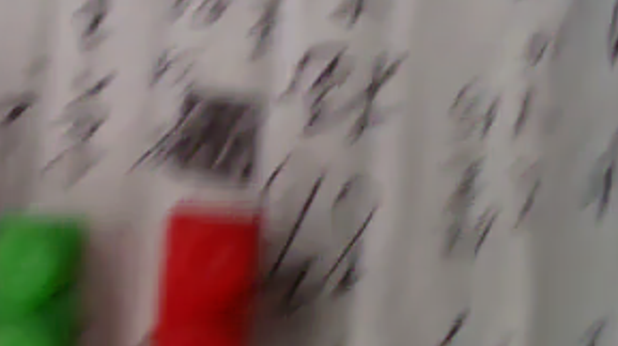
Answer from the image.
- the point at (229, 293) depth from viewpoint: 297 millimeters.
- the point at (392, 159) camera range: 363 millimeters.
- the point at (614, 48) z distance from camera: 381 millimeters.
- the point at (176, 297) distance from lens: 299 millimeters.
